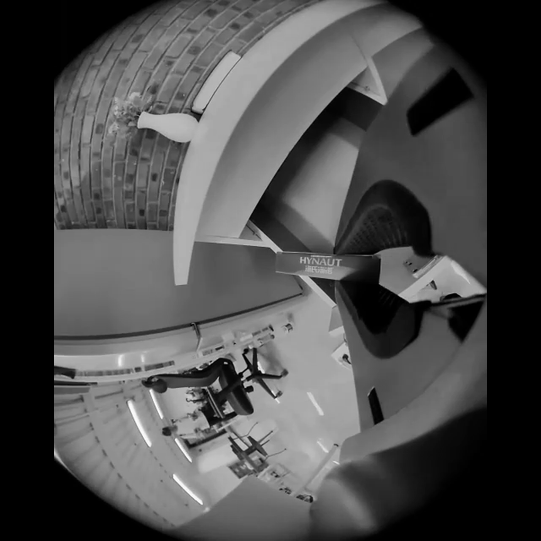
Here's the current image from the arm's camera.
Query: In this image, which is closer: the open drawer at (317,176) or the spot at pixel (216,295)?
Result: open drawer at (317,176)
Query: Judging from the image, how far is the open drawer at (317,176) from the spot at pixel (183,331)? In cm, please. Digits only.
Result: 56.6
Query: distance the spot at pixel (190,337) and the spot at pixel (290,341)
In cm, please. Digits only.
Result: 92.1
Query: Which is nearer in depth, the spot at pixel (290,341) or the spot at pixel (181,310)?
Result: spot at pixel (181,310)
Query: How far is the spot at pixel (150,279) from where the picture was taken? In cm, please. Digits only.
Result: 38.6
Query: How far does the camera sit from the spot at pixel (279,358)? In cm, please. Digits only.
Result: 113.5
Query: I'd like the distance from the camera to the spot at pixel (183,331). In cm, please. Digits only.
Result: 34.7
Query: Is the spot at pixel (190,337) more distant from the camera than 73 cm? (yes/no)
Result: No.
